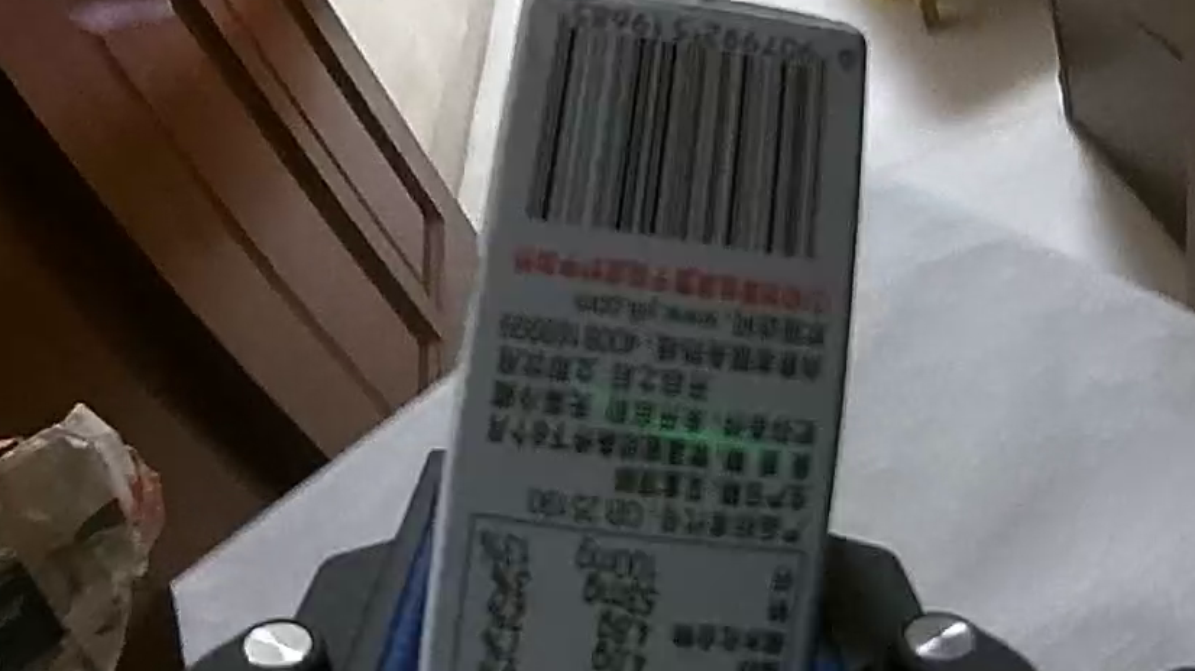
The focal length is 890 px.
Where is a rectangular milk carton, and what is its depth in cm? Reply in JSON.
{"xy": [645, 501], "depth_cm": 8.2}
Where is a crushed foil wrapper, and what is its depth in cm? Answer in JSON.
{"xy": [49, 528], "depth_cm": 16.1}
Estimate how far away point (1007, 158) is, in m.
1.203
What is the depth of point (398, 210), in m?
1.198
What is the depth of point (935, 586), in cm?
33.4
